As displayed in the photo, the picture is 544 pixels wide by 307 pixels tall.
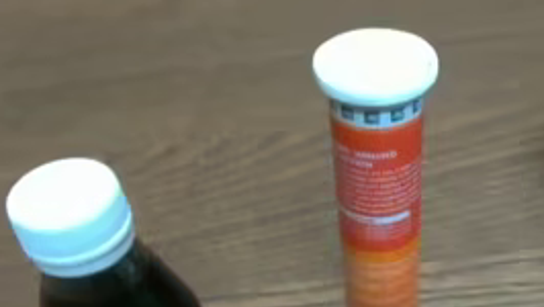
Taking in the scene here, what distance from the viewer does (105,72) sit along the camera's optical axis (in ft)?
1.558

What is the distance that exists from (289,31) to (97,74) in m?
0.133

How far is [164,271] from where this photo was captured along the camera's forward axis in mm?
218

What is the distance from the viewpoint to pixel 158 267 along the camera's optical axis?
8.45 inches

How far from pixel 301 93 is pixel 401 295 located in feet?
0.735

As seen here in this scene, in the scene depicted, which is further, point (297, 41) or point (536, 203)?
point (297, 41)

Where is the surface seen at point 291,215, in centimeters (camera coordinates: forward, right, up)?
(34.1, 1.0, -3.2)

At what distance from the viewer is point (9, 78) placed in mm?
482

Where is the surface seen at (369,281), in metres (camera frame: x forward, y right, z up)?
(0.219, 0.033, -0.043)

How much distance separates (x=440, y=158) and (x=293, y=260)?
0.107 meters

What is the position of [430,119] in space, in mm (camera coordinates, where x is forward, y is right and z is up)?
(392, 94, 20)

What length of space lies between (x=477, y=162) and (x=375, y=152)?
19.2 cm

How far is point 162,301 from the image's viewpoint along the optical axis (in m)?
0.211

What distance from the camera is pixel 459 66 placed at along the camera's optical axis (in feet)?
1.425

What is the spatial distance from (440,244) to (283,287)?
0.256 feet

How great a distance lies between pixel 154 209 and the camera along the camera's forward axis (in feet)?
1.172

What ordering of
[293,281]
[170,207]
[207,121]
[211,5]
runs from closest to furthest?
[293,281], [170,207], [207,121], [211,5]

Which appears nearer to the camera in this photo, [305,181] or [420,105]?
[420,105]

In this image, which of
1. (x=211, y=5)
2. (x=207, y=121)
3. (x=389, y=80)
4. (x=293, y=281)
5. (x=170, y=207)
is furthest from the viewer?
(x=211, y=5)

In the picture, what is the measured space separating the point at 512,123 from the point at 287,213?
0.146 m

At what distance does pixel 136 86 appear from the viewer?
45.7 centimetres

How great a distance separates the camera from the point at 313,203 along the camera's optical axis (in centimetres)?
34.6

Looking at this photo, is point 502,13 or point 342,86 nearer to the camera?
point 342,86
